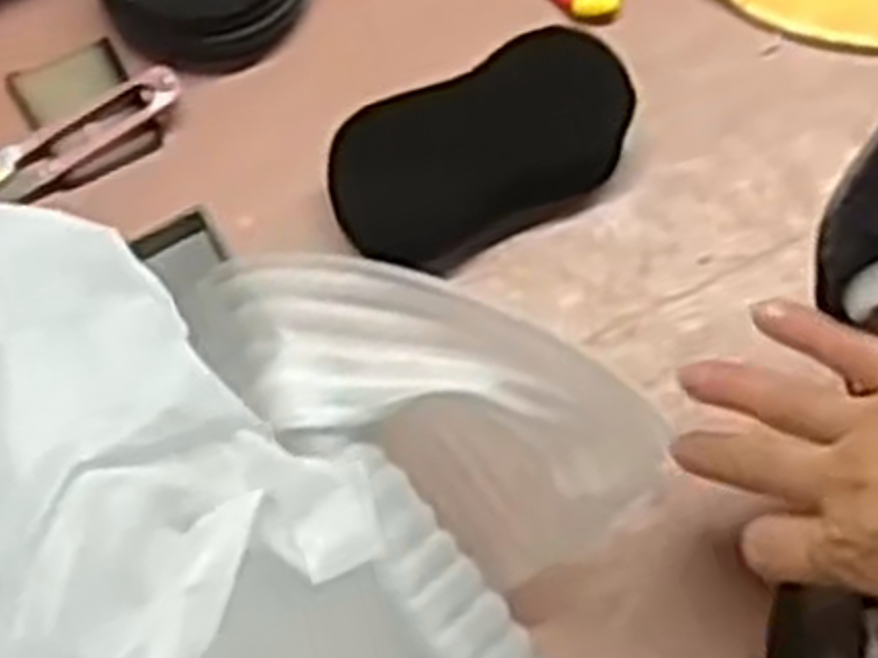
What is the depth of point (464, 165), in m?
0.623
